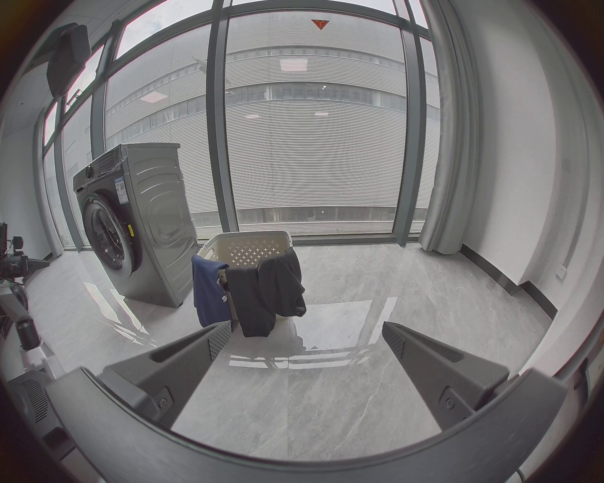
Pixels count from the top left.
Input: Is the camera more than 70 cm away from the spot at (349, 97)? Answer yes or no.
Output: yes
